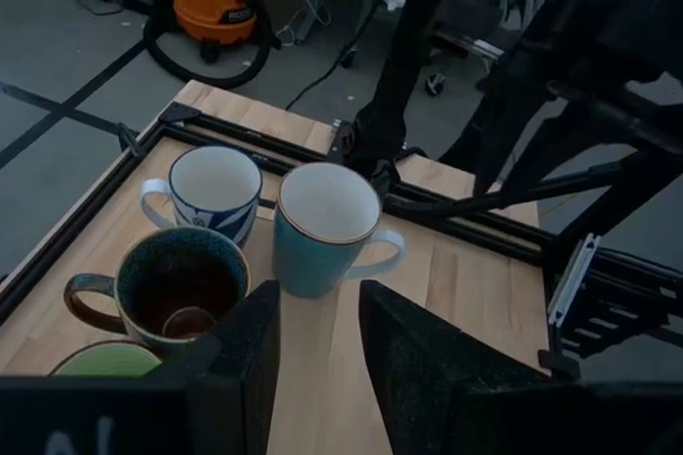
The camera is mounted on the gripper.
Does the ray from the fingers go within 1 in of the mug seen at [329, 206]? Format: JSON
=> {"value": false}
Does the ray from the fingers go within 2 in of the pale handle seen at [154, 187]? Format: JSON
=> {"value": false}
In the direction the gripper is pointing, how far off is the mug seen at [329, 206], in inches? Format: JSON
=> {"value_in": 10}
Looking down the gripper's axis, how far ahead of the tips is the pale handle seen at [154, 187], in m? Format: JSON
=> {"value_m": 0.27}
